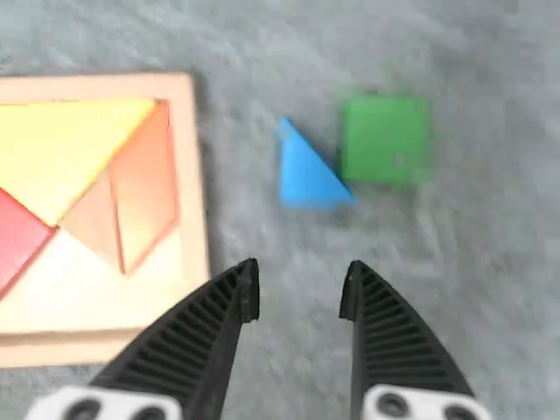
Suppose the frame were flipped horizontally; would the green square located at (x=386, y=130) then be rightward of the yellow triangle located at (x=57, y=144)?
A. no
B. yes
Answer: A.
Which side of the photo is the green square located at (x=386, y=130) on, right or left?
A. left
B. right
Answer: B.
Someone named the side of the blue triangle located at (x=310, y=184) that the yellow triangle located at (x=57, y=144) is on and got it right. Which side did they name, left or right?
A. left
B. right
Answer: A.
